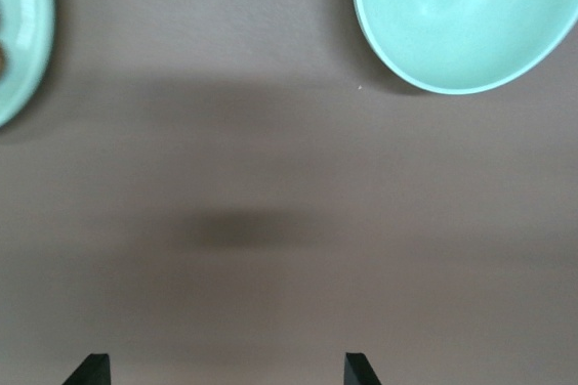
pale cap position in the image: Not in this picture
mint bowl position in the image: (464, 24)
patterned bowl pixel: No patterned bowl in this image
